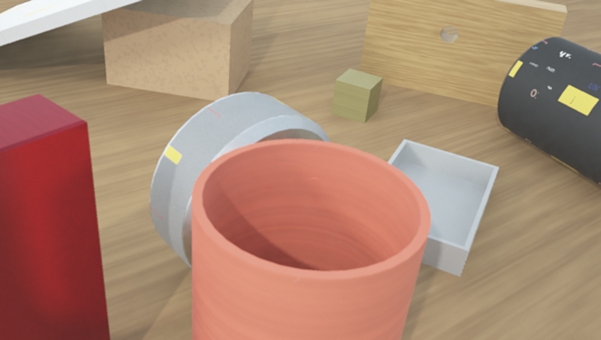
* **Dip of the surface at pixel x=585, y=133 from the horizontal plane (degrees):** 86 degrees
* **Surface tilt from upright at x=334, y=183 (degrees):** 0 degrees
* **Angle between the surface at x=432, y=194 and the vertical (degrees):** 90 degrees
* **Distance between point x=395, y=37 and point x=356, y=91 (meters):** 0.083 metres
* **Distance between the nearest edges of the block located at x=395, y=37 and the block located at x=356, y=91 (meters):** 0.051 metres
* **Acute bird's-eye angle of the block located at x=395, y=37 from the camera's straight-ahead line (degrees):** 76 degrees
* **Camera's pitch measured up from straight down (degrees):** 58 degrees
